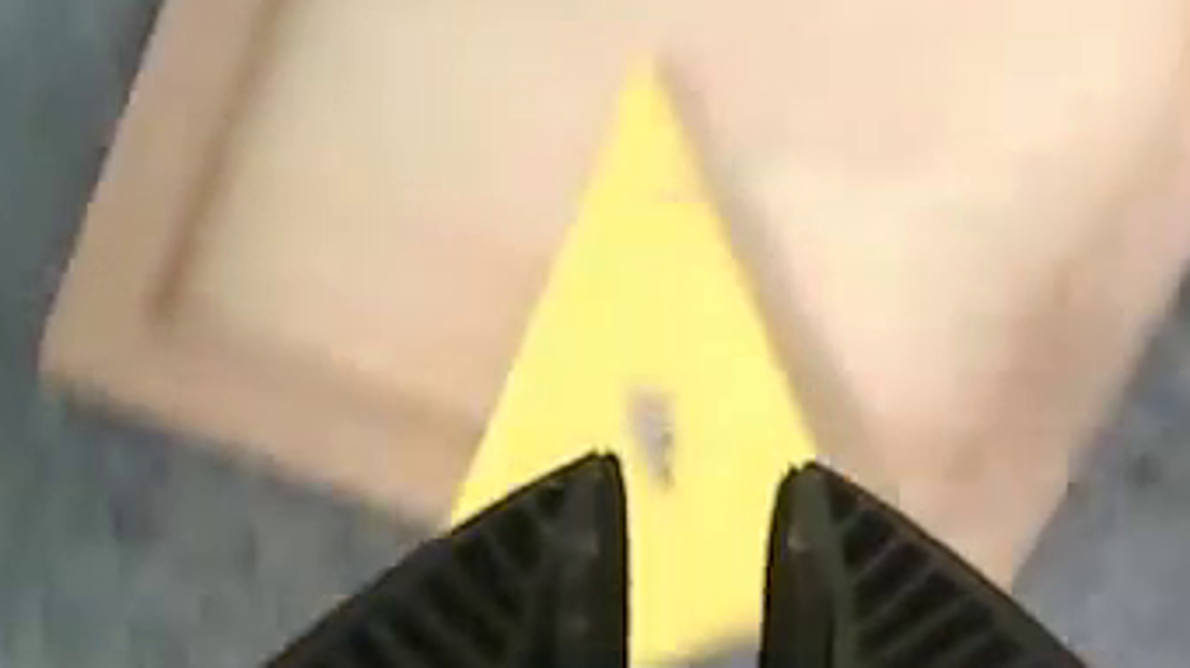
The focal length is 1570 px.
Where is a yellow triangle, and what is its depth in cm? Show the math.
Location: (649, 365)
Edge pixels: (527, 325), (809, 440)
Apparent span = sqrt((809 - 527)^2 + (440 - 325)^2) = 305 px
True span: about 3.8 cm
Depth = focal length * true span / apparent span = 1570 * 3.8 / 305 = 19.6 cm
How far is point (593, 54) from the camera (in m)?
0.186
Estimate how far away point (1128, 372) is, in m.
0.203
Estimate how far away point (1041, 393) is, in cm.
19.3
